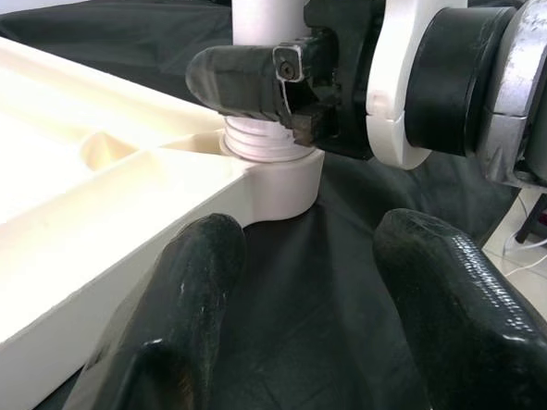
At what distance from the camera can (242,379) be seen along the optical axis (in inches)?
5.16

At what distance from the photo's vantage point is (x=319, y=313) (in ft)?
0.507

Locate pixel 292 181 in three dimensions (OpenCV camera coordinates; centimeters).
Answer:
(1.0, -1.2, 19.0)

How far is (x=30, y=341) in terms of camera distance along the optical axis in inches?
4.00

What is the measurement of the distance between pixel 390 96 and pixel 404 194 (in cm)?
12.2

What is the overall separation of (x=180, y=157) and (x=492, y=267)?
0.133 m

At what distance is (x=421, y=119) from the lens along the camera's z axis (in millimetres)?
119

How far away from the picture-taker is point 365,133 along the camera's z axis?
5.20 inches

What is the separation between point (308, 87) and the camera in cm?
13.3

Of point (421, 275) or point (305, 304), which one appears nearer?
point (421, 275)

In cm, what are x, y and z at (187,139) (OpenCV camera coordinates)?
(-4.4, -3.4, 19.2)

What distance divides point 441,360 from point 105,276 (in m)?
0.095

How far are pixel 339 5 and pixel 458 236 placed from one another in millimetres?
86

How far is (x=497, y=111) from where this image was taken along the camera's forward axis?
0.105 metres

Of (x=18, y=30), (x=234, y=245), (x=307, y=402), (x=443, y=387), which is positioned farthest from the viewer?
(x=18, y=30)

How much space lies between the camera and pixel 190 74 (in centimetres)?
17.5

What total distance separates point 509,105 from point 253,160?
4.26 inches

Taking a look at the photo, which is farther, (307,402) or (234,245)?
(307,402)

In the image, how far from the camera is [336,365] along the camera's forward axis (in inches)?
5.38

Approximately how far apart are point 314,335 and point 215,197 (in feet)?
0.225

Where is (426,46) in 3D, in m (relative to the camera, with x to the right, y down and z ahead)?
(0.047, -0.048, 0.114)

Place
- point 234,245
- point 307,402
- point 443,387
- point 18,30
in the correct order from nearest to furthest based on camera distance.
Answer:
point 443,387, point 234,245, point 307,402, point 18,30

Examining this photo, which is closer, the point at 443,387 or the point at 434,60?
the point at 443,387
